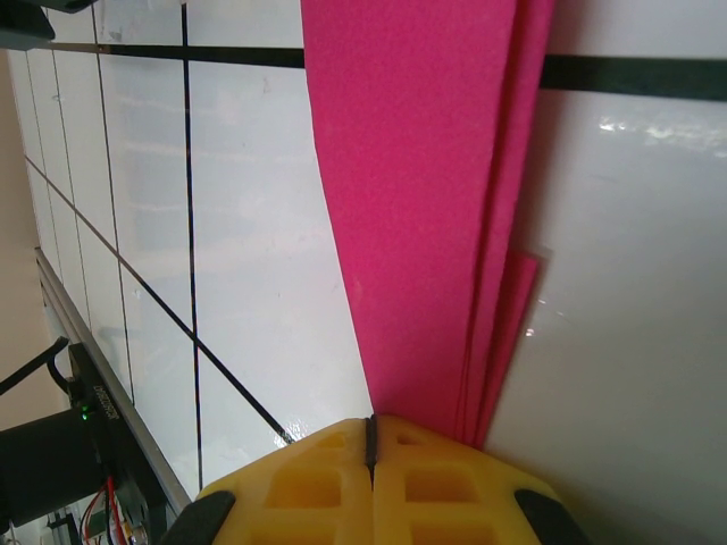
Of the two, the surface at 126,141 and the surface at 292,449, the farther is the surface at 126,141.
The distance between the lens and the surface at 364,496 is 6 centimeters.
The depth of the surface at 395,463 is 7 centimeters.
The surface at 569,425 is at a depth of 6 centimeters.
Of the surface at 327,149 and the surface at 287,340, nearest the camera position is the surface at 327,149.
